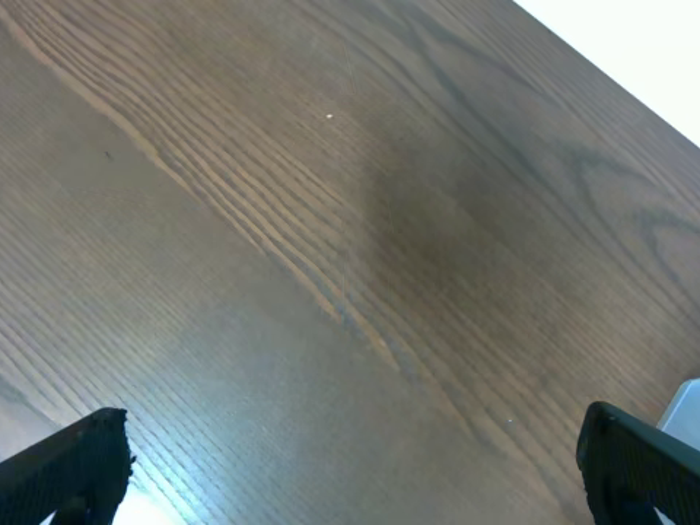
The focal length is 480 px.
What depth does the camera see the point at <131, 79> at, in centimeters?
39.7 centimeters
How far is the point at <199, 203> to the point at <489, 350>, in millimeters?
262 millimeters
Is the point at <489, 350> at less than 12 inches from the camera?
No
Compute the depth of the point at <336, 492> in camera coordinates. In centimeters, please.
34.5 centimeters
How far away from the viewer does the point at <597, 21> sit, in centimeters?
42.3 centimeters
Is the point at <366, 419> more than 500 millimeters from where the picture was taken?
No
